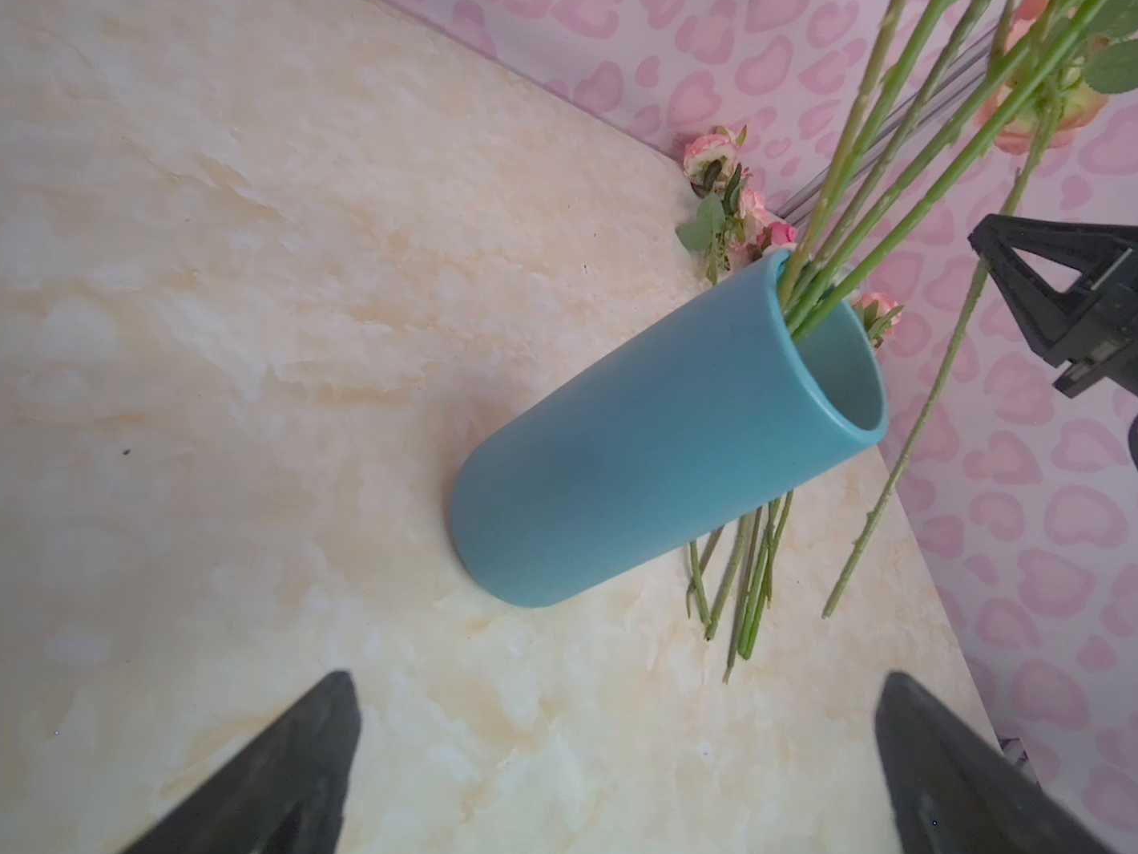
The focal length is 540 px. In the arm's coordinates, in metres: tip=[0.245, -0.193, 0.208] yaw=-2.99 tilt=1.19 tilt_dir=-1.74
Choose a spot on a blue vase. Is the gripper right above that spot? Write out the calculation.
Blue vase: at (715, 414)
Spot straight below the gripper: (301, 763)
Gap right in the image ≈ 0.057 m
Gap up in the image ≈ 0.087 m
Image right, in the arm's axes = (cos(yaw), sin(yaw)) = (cos(-2.99), sin(-2.99)) = (-0.989, -0.151)
Image up, in the arm's axes = (-sin(yaw), cos(yaw)) = (0.151, -0.989)
Move = gap right · image right + gap up · image up = 0.057 · (-0.989, -0.151) + 0.087 · (0.151, -0.989) = (-0.043, -0.095) m
Goal = tip + move = (0.245, -0.193) + (-0.043, -0.095) = (0.202, -0.288) m
Distance to move = √((-0.043)² + (-0.095)²) = 0.104 m
Lined up (within 0.02 m)? 0.104 ≥ 0.02, so no
